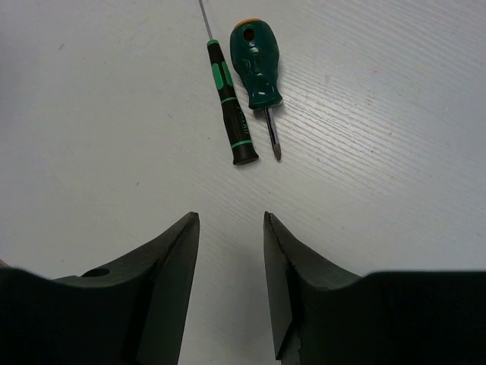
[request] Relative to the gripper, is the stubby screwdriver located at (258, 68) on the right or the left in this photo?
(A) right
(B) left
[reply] A
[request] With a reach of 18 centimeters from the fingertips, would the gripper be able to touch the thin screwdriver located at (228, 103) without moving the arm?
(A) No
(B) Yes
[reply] B
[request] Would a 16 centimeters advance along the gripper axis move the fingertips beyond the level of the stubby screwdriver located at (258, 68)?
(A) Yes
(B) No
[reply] A
